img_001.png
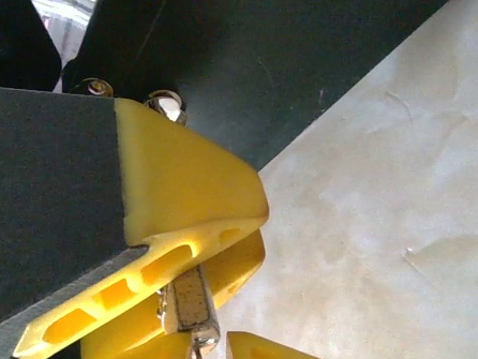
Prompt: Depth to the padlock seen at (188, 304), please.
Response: 0.092m.

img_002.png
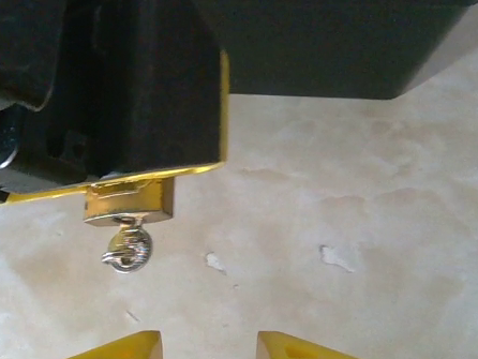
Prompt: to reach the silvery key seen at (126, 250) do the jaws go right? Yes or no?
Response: No.

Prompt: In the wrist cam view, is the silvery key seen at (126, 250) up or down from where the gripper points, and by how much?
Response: 0.001m up.

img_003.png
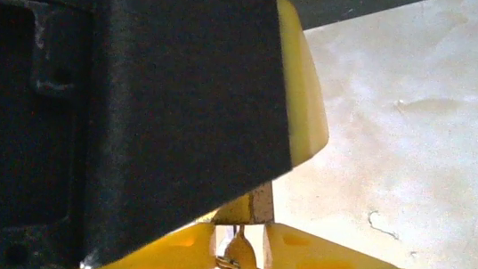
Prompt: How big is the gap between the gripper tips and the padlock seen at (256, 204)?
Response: 0.017m.

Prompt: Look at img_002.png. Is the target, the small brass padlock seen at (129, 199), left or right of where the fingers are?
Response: Left.

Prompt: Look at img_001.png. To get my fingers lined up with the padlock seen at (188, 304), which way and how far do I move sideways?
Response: 0.005m left.

